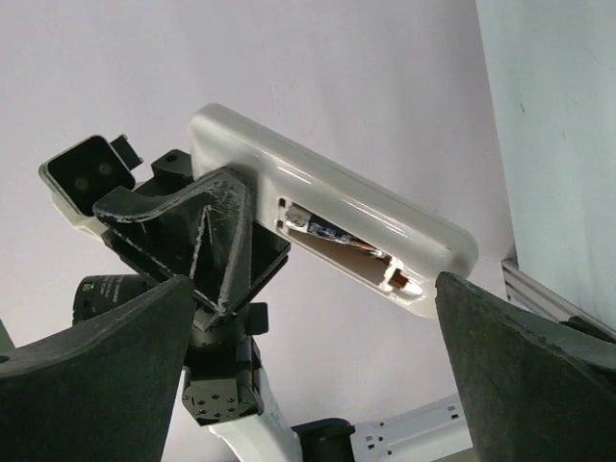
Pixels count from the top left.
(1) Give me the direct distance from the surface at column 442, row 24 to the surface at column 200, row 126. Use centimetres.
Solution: 64.4
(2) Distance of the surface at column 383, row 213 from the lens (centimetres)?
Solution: 15.0
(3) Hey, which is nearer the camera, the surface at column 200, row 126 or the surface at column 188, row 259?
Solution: surface at column 200, row 126
